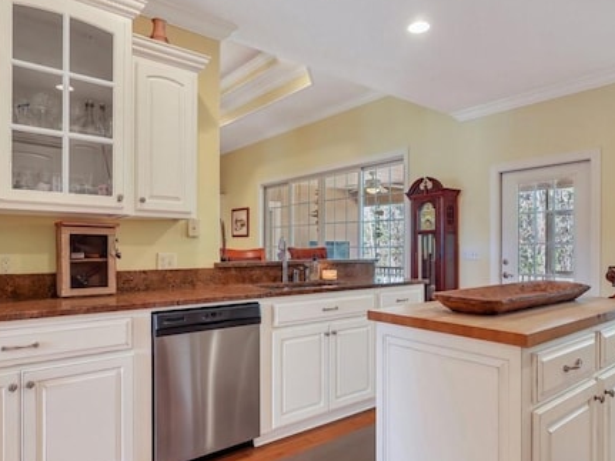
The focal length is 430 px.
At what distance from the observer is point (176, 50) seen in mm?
2522

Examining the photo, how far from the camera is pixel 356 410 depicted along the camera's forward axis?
2.87m

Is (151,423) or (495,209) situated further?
(495,209)

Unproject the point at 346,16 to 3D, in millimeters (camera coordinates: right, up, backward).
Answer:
(249, 1338, -2805)

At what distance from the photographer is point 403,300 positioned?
3.12m

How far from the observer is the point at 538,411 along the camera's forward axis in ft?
4.09

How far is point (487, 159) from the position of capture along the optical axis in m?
4.35

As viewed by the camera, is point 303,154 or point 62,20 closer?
point 62,20

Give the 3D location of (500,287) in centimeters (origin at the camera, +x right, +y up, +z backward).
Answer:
(83, -25, -180)

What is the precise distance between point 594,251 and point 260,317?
9.87 ft

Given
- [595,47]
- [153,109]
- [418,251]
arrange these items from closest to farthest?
[153,109], [595,47], [418,251]

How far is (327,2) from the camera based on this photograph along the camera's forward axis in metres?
2.66

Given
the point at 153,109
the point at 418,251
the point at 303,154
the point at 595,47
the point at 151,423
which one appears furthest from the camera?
the point at 303,154

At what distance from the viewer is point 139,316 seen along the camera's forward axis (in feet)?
6.66

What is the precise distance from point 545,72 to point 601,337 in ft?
8.98

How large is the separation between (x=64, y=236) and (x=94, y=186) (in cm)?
31

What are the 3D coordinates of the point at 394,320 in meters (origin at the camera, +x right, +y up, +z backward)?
(0.32, -0.33, -1.55)

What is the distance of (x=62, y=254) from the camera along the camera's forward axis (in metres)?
2.25

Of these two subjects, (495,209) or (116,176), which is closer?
(116,176)

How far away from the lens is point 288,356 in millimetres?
2518

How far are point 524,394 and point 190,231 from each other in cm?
220

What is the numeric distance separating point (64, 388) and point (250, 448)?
109cm

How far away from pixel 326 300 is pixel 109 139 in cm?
149
